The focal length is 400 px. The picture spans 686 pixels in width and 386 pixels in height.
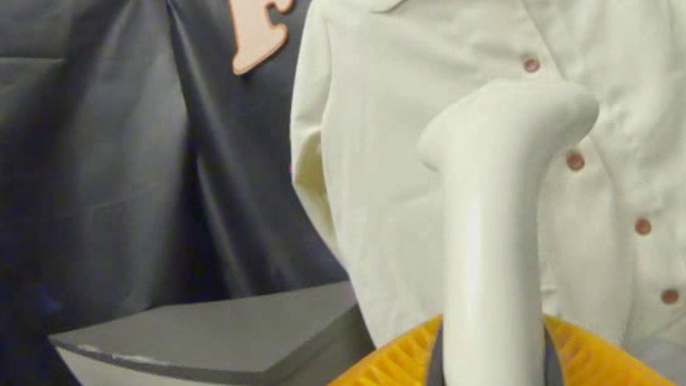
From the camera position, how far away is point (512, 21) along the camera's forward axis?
30.3cm

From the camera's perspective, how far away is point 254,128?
863 millimetres

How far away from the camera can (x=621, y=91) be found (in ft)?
0.85

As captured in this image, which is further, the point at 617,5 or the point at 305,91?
the point at 305,91

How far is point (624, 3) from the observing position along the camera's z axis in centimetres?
25.7

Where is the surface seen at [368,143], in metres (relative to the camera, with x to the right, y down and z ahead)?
(0.022, -0.050, 0.360)

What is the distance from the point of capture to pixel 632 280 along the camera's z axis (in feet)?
0.80

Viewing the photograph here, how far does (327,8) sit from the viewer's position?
411 millimetres

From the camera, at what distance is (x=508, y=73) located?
0.997 feet

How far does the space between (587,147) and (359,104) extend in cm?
20.8

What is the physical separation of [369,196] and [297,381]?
188 mm

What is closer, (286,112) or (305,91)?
(305,91)

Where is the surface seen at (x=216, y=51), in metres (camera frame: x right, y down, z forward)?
(-0.334, -0.365, 0.901)

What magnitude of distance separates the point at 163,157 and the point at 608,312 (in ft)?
2.81

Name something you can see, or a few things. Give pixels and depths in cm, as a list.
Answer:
- garment steamer (492,268): 11.7 cm
- cream button-front shirt (636,126): 25.3 cm

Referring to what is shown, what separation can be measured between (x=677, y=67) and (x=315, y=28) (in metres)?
0.37

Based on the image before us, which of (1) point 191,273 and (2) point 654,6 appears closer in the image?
(2) point 654,6

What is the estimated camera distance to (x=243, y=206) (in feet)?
2.91
